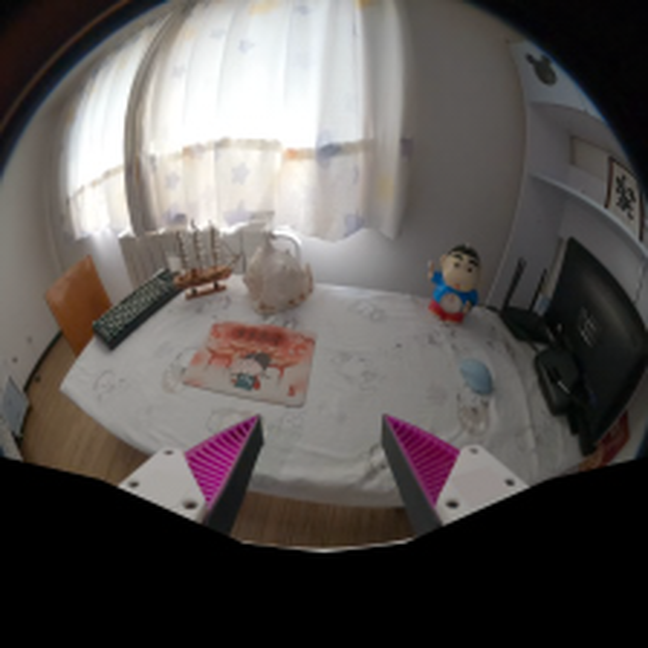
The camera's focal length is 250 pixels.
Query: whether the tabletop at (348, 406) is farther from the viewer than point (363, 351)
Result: Nope.
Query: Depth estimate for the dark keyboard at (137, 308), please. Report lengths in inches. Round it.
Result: About 22in.
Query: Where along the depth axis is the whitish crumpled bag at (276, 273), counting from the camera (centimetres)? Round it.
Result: About 60cm.
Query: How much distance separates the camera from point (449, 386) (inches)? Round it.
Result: About 20in.
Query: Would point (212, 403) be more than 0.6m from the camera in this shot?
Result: Nope.
